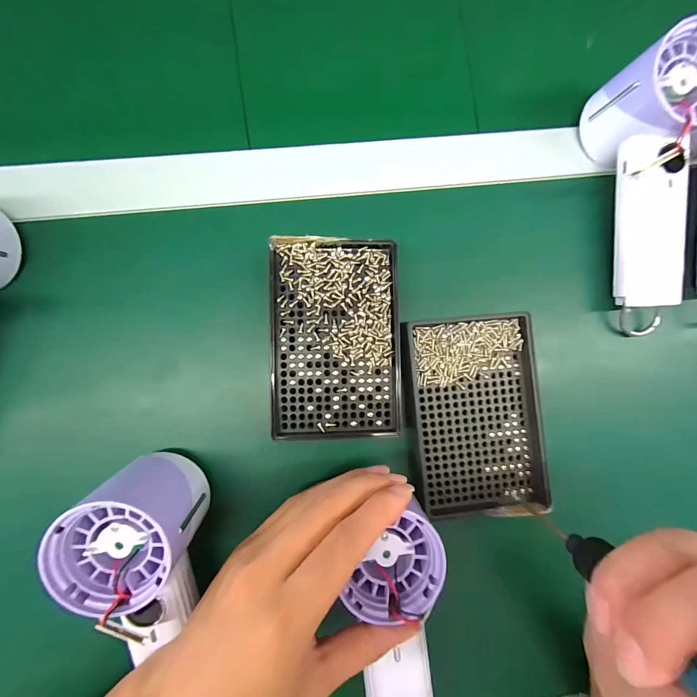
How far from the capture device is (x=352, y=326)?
222 mm

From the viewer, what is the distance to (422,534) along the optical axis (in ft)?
0.622

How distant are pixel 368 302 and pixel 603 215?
7.99 inches

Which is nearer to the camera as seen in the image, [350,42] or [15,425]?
[15,425]

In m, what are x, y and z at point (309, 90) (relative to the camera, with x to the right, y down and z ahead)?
(-0.106, -0.696, 0.844)

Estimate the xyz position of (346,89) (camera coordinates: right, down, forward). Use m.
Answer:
(-0.007, -0.720, 0.869)

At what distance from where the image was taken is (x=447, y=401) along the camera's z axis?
228 mm

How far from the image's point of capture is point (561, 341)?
0.271 m

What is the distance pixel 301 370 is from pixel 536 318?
8.33 inches

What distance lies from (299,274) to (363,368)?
0.264 ft

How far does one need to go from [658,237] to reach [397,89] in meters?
0.946

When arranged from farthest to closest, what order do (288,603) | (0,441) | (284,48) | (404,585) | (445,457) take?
(284,48), (0,441), (445,457), (404,585), (288,603)

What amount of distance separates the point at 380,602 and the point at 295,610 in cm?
6.9

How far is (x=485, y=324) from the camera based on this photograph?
8.85 inches

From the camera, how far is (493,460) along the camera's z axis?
0.748 feet

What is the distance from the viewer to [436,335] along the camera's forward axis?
0.222 meters

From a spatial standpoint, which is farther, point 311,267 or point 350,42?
point 350,42

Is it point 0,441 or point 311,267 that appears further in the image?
point 0,441

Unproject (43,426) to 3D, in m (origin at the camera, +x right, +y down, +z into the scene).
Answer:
(-0.275, 0.070, 0.282)

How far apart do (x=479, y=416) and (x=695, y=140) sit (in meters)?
0.274

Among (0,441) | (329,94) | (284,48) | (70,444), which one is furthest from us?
(329,94)

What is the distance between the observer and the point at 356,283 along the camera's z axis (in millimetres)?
225

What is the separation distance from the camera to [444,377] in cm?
22.6
